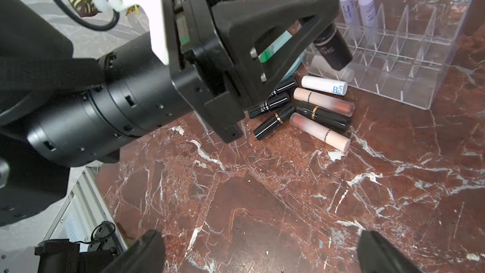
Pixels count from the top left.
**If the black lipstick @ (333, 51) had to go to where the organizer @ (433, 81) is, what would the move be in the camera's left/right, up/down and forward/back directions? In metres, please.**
right by 0.161, down by 0.010 and forward by 0.107

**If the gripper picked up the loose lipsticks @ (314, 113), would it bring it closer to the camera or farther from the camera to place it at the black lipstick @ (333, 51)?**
closer

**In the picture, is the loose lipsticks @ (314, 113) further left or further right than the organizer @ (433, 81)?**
left

